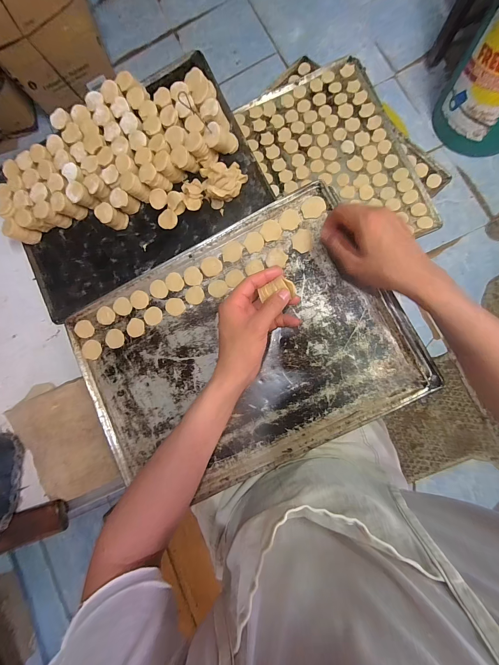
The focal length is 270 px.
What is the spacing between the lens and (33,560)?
1.169m

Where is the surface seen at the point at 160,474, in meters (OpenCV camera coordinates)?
(-0.104, 0.166, 0.311)

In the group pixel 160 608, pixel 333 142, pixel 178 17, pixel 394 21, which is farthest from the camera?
pixel 178 17

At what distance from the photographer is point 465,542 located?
22.9 centimetres

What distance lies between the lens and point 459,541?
23.0 cm

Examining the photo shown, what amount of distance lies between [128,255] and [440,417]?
1280 millimetres

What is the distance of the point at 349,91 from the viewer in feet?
1.999

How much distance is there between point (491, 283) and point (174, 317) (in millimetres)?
1334

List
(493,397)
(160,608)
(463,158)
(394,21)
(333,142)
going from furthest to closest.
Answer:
1. (394,21)
2. (463,158)
3. (333,142)
4. (493,397)
5. (160,608)

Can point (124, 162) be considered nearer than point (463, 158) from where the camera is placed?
Yes

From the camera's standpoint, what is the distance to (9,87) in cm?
126.1

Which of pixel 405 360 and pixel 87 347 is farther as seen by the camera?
pixel 87 347

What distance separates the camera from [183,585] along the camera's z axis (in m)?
1.008

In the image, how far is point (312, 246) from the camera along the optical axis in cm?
39.5

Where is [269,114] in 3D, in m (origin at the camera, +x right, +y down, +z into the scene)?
(0.048, -0.510, 0.624)

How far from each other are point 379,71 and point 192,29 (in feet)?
3.161

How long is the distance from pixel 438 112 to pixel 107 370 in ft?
5.428

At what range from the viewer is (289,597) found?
0.739 ft

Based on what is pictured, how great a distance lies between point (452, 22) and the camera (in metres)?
1.054

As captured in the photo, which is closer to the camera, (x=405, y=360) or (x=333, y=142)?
(x=405, y=360)

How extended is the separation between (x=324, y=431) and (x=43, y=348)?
19.40 inches

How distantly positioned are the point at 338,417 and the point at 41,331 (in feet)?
1.711

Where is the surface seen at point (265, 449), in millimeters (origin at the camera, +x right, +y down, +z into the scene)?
(23, 168, 381)
